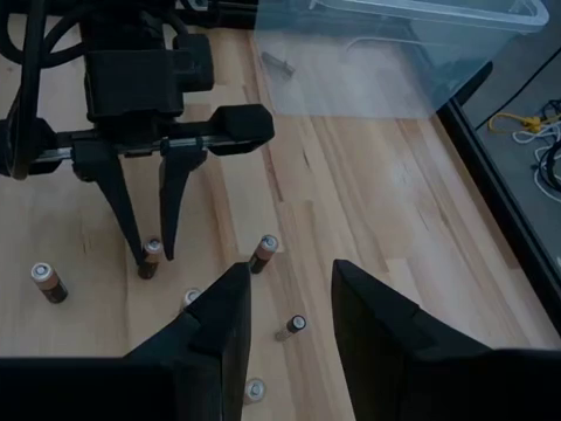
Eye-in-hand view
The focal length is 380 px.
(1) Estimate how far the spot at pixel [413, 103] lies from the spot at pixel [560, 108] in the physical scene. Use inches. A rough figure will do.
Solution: 87 inches
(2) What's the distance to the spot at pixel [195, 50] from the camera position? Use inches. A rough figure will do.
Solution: 9 inches
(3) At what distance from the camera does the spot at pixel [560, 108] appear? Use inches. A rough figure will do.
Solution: 85 inches
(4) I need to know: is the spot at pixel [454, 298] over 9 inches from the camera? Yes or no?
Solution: yes
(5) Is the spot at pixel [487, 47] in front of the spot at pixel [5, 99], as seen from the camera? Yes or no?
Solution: no
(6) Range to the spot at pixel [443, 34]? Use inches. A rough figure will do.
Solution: 14 inches
